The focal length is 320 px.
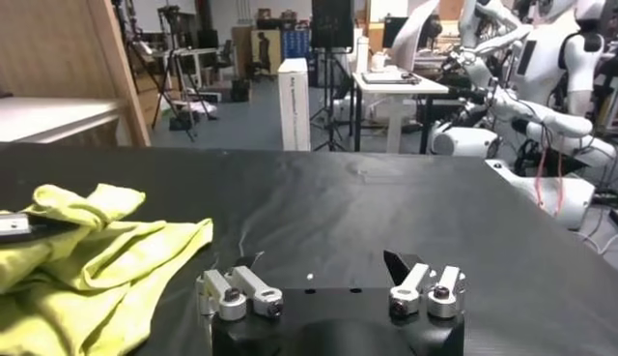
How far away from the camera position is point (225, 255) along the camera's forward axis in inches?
16.19

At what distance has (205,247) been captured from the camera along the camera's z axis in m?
0.425

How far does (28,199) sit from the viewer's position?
0.523 m

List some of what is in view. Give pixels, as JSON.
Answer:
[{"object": "crumpled shirt", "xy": [97, 261]}]
